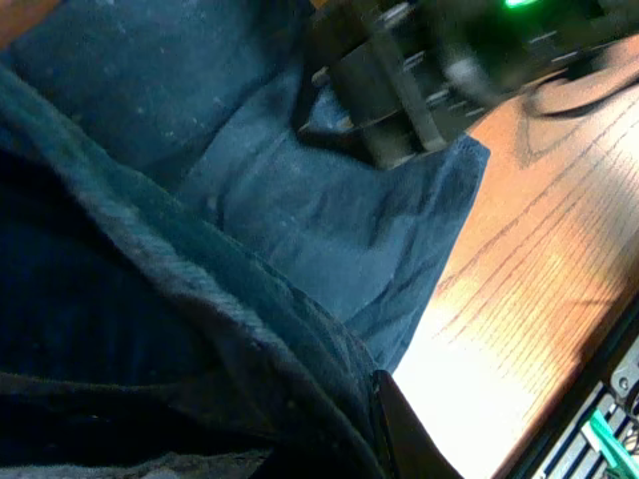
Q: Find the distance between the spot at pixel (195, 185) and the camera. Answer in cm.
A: 25.6 cm
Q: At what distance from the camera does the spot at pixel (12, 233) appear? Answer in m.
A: 0.214 m
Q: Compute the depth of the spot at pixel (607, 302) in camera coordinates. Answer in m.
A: 0.364 m
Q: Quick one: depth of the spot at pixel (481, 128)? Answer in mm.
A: 322 mm
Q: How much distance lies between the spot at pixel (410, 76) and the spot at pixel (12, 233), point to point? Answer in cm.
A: 19.6 cm
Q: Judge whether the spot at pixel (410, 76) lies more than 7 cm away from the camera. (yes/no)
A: yes
